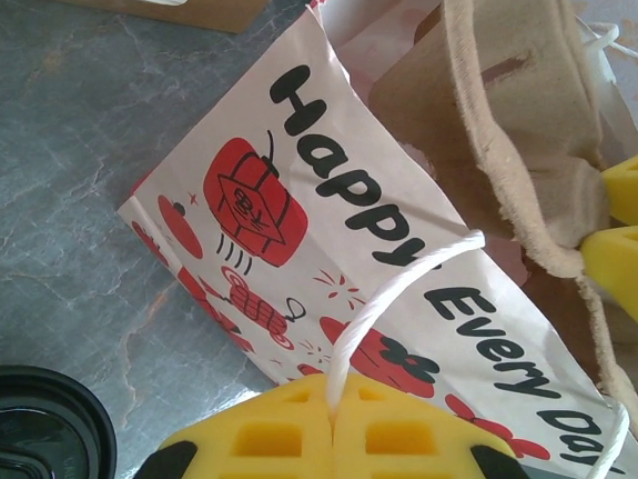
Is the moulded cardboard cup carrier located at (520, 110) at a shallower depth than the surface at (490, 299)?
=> Nope
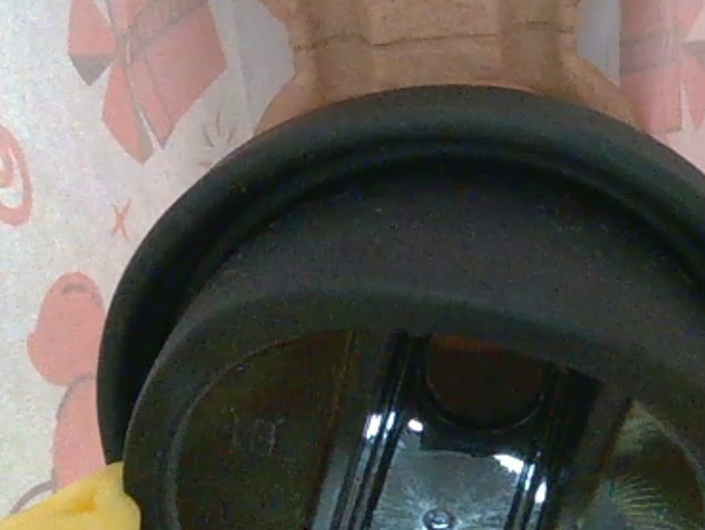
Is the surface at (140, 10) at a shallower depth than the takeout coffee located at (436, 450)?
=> Nope
